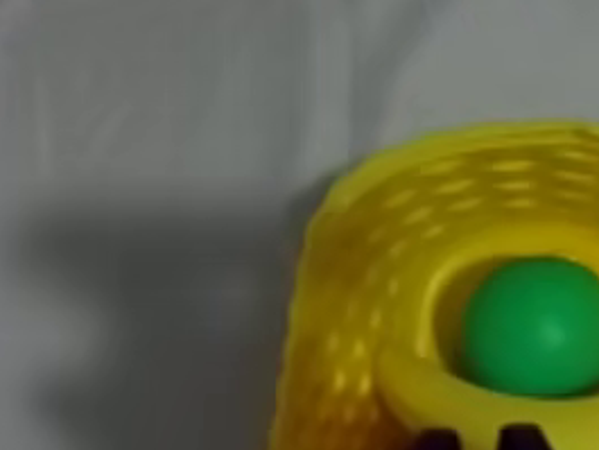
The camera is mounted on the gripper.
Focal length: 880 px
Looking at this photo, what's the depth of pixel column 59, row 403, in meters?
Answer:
0.463m
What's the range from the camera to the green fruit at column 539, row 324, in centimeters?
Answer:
33.9cm
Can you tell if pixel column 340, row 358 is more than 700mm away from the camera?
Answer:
No
